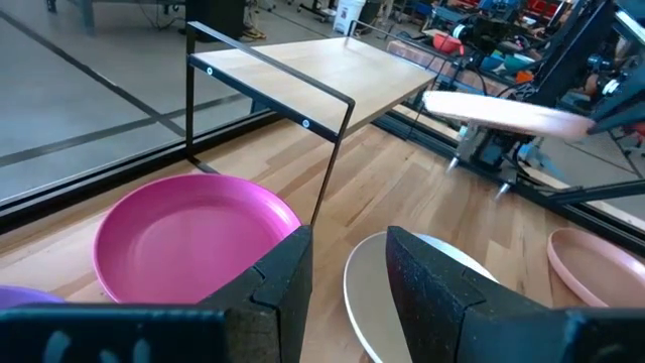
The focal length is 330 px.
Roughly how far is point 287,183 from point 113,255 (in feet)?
0.771

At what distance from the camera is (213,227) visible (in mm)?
361

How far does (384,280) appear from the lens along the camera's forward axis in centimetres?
36.9

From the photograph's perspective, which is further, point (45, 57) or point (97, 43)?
point (97, 43)

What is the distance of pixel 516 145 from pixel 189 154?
1.951 ft

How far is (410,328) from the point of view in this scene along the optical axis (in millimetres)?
85

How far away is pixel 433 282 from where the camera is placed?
0.071 m

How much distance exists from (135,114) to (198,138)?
1.911 meters

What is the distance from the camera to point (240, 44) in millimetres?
321

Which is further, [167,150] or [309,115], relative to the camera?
[167,150]

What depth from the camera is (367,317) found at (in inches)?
12.81

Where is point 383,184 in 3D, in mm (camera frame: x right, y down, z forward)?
(97, -1, 539)

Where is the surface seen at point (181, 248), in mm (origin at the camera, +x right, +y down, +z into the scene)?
(-144, 64, 328)

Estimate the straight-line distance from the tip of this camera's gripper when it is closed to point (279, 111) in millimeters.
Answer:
242

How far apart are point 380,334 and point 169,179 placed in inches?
10.94

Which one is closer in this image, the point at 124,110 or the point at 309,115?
the point at 309,115

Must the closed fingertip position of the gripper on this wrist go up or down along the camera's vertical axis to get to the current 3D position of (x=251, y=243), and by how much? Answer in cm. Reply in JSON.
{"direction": "down", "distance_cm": 4.5}

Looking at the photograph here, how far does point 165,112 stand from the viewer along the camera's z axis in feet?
7.045

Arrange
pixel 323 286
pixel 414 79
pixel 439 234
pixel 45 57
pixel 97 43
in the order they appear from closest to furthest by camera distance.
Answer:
pixel 323 286 < pixel 439 234 < pixel 414 79 < pixel 45 57 < pixel 97 43

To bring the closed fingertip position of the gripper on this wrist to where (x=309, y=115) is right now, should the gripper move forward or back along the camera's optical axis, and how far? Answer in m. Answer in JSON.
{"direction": "forward", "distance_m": 0.207}

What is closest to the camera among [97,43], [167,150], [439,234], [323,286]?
[323,286]

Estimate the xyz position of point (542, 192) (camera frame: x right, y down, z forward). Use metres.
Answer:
(0.432, 0.015, 0.640)

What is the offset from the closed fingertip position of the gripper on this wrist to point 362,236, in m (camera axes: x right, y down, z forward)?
(0.038, 0.048, 0.312)

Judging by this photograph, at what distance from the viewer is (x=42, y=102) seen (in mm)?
1880

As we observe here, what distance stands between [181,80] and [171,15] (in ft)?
5.153

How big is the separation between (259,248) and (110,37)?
3372 mm

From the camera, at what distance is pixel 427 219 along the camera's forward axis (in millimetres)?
494
